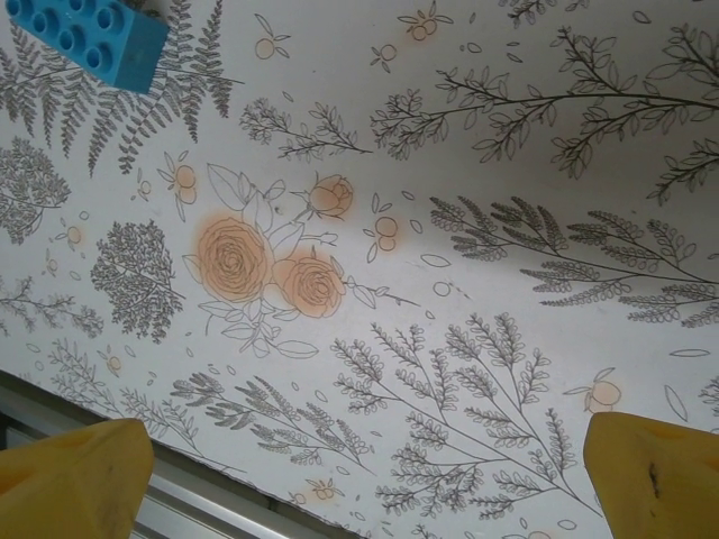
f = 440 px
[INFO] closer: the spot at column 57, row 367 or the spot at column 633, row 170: The spot at column 633, row 170
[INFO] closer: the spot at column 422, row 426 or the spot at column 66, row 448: The spot at column 66, row 448
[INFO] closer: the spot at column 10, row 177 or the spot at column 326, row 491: The spot at column 326, row 491
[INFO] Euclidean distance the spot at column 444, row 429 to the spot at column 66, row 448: 14.0 centimeters
